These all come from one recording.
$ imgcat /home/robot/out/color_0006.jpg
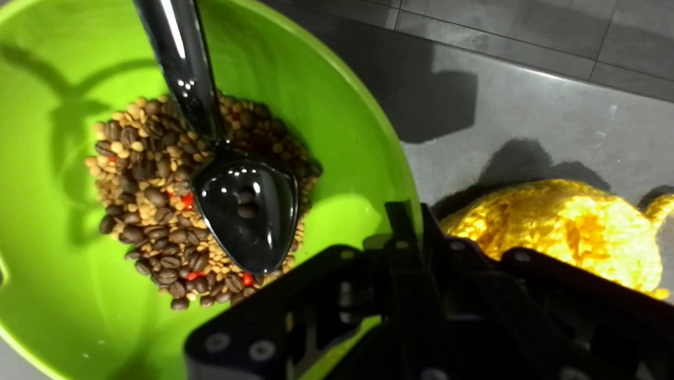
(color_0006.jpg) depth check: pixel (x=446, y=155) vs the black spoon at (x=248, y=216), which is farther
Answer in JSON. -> {"value": "pixel (x=446, y=155)"}
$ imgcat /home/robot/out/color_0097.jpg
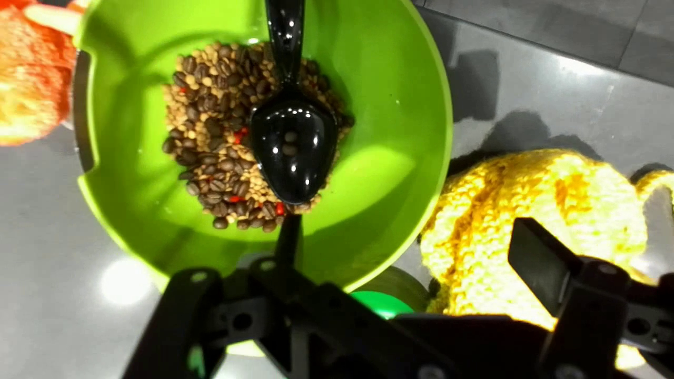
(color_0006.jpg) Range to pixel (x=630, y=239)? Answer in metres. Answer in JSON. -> {"value_m": 0.230}
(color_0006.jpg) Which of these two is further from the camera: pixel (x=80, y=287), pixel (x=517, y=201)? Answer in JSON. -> {"value": "pixel (x=517, y=201)"}
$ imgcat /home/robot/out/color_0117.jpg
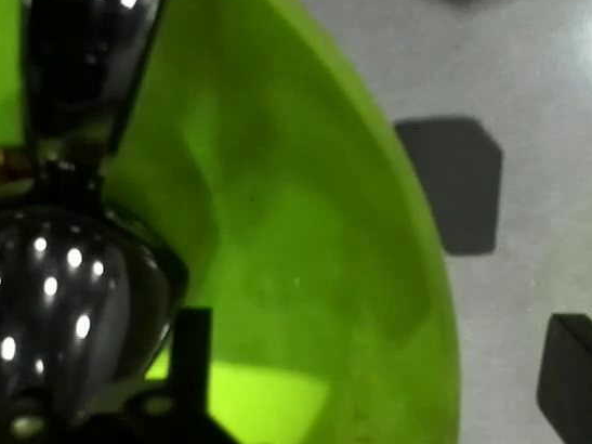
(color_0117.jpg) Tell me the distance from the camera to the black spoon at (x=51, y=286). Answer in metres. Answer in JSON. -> {"value_m": 0.149}
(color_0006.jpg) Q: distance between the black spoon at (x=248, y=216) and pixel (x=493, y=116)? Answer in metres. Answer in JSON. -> {"value_m": 0.161}
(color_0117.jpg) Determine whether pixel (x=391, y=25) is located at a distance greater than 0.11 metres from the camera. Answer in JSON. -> {"value": true}
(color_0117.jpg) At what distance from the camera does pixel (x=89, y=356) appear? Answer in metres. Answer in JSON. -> {"value_m": 0.154}
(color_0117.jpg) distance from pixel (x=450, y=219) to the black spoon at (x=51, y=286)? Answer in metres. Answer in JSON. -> {"value_m": 0.119}
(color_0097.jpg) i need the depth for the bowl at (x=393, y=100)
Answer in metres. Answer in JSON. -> {"value_m": 0.234}
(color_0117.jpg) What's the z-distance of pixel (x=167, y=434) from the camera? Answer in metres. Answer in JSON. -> {"value_m": 0.110}
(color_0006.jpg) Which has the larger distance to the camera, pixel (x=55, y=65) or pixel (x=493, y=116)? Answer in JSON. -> {"value": "pixel (x=493, y=116)"}
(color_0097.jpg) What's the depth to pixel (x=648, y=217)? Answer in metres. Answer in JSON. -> {"value_m": 0.288}
